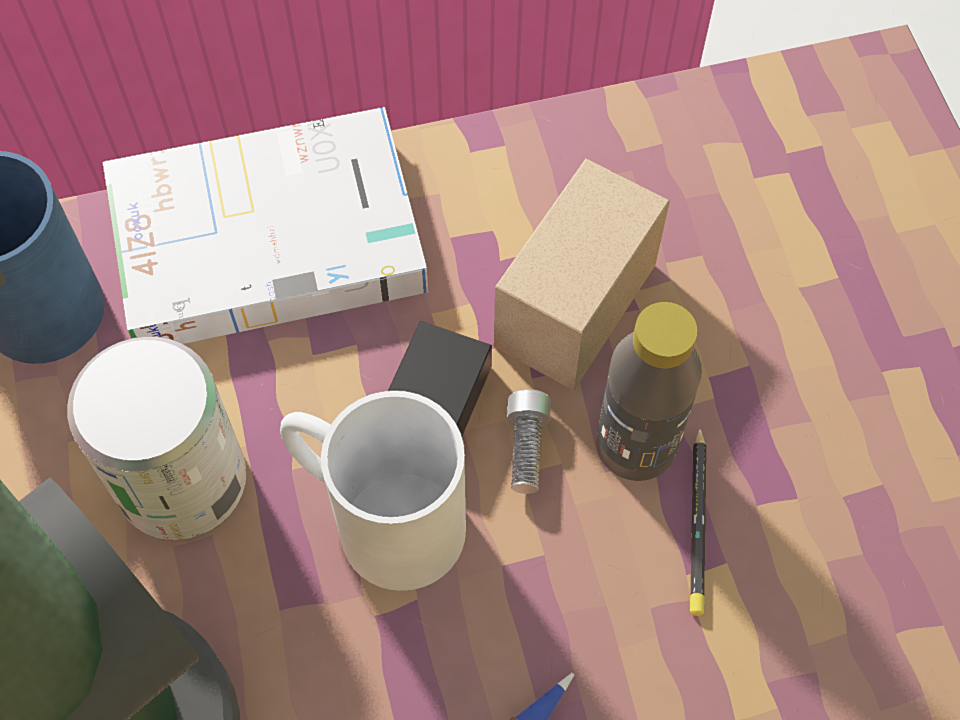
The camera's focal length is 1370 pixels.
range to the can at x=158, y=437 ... 0.675 m
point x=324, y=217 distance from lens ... 0.830 m
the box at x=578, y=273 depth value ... 0.760 m
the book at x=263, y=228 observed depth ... 0.826 m
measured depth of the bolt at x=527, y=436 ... 0.774 m
